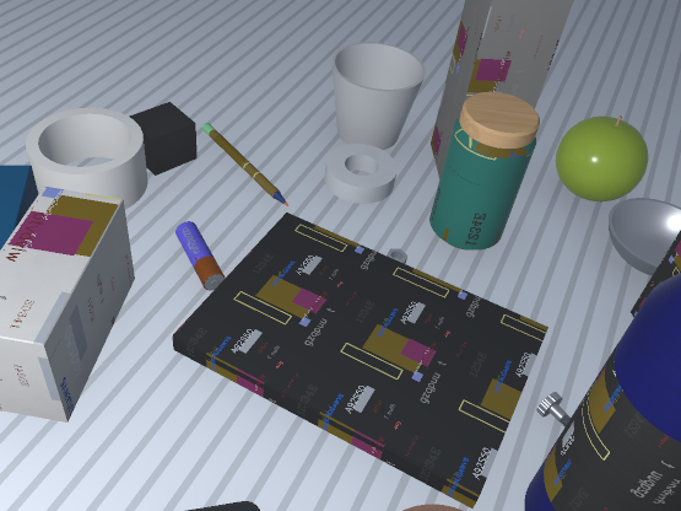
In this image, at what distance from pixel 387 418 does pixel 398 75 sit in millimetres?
381

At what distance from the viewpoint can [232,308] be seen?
1.697ft

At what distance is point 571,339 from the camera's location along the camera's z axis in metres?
0.555

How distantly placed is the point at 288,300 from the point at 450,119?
24.4cm

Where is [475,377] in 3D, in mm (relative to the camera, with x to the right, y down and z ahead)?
(95, 86, 497)

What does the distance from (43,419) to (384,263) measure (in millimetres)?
277

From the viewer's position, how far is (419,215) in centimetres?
64.2

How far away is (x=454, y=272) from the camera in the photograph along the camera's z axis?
1.951ft

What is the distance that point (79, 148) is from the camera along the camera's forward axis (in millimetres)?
638

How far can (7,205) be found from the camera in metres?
0.501

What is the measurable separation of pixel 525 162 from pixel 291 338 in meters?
0.230

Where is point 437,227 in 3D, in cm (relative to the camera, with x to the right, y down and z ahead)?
(8.4, -2.4, 61.3)

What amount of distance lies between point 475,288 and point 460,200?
0.241ft

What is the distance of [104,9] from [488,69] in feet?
1.682

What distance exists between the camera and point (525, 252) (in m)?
0.622

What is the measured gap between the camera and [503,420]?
0.475 m

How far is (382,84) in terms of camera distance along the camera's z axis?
724 millimetres

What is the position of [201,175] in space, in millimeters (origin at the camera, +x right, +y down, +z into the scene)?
(-129, -75, 649)
